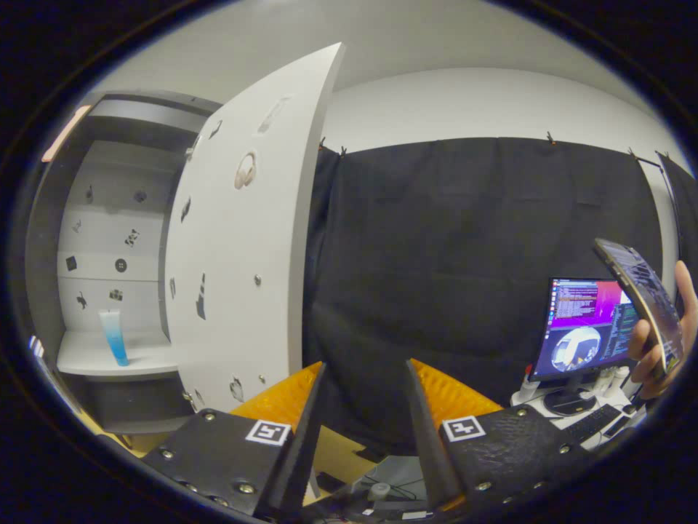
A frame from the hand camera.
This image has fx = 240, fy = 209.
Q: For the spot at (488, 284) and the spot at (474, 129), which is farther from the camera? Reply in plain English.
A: Of the spot at (488, 284) and the spot at (474, 129), the one with the larger depth is the spot at (474, 129).
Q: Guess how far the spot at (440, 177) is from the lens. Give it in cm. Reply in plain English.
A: The estimated depth of the spot at (440, 177) from the camera is 89.9 centimeters.
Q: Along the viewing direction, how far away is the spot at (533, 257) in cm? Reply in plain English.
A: The distance from the camera to the spot at (533, 257) comes out to 65.3 centimeters.
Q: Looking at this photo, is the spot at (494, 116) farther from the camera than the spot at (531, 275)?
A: yep
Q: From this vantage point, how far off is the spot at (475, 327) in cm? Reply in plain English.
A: The depth of the spot at (475, 327) is 73.0 centimeters.
